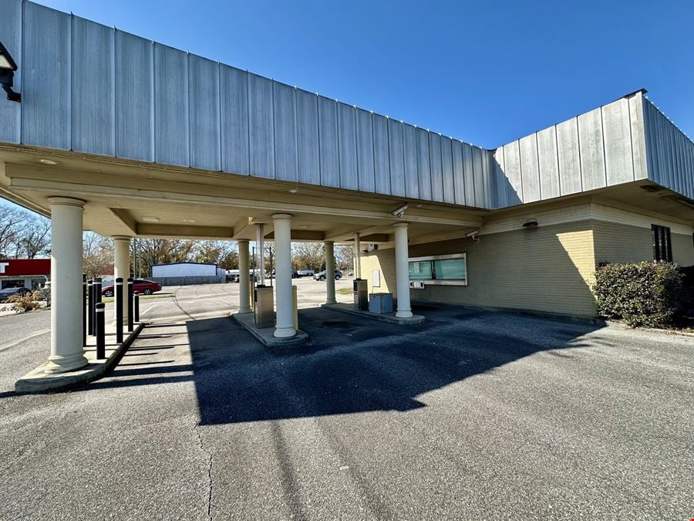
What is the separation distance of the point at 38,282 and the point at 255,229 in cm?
3434

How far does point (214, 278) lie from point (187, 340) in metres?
35.8

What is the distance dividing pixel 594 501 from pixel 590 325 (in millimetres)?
7844

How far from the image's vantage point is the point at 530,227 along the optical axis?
32.2 feet

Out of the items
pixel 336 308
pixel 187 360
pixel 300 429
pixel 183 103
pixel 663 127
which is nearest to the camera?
pixel 300 429

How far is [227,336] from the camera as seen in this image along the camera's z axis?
8.30 meters

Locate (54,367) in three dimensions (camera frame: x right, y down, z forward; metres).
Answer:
(-5.04, 1.83, 4.96)

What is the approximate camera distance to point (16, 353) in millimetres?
7047

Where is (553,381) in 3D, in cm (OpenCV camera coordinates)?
(315, 185, 440)

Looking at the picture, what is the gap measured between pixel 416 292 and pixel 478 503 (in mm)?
13172

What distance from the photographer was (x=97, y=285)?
6.92m

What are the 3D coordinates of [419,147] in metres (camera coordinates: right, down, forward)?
(1.99, -3.11, 7.96)

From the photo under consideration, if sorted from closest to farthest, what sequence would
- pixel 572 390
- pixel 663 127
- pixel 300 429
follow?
pixel 300 429 → pixel 572 390 → pixel 663 127

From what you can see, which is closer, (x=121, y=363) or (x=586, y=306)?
(x=121, y=363)

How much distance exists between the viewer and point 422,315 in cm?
1070

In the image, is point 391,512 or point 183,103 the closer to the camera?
point 391,512

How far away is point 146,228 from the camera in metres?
9.85

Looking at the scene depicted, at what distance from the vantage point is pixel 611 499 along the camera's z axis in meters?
2.16

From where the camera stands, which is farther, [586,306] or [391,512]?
[586,306]

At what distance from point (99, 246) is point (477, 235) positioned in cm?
5202

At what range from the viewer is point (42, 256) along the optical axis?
42.7 meters

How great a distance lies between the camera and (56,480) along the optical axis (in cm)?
260

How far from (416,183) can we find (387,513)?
7.14 meters
